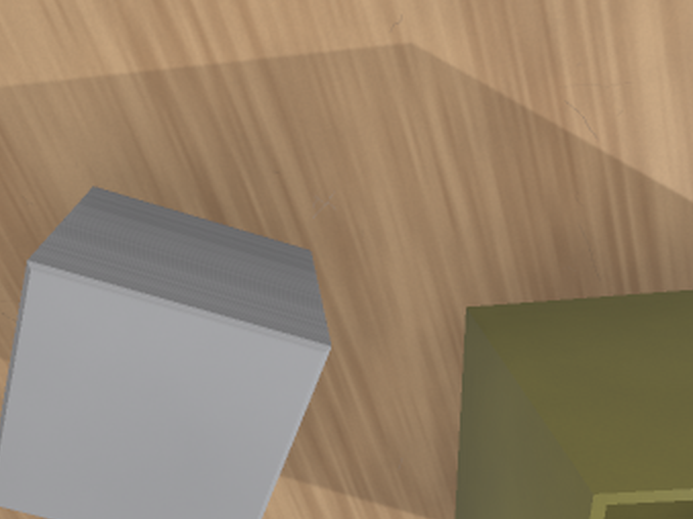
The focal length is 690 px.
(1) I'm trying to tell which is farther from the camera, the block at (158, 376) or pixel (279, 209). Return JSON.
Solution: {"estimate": "pixel (279, 209)"}
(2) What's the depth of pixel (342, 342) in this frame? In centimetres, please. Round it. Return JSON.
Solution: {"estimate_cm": 20}
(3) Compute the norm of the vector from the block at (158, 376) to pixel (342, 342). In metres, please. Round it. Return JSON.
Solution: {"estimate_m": 0.08}
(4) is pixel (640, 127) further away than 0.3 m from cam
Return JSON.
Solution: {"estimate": false}
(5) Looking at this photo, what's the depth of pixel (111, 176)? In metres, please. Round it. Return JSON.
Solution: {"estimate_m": 0.18}
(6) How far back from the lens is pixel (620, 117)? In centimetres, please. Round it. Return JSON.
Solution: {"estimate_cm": 19}
